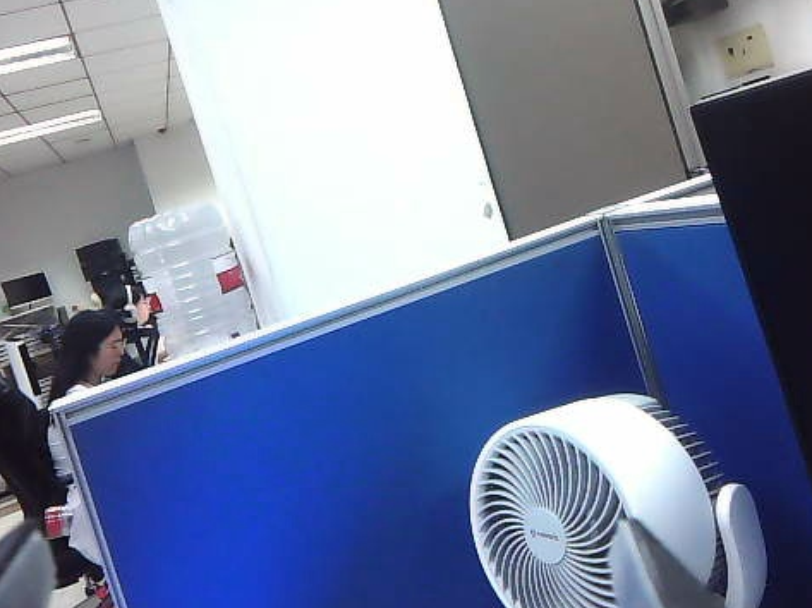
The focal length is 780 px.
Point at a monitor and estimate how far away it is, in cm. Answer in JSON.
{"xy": [23, 291], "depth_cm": 493.7}
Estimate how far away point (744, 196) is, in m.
0.460
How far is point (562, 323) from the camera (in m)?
0.872
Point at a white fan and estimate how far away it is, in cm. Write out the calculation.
Position in the image: (575, 468)
Endpoints: (472, 529), (752, 502)
Size in pixels = sqrt((752 - 472)^2 + (529 - 502)^2) = 281 px
Real size ≈ 24.2 cm
Depth = focal length * real size / size in pixels = 780 * 24.2 / 281 = 67.2 cm
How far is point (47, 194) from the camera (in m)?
5.373
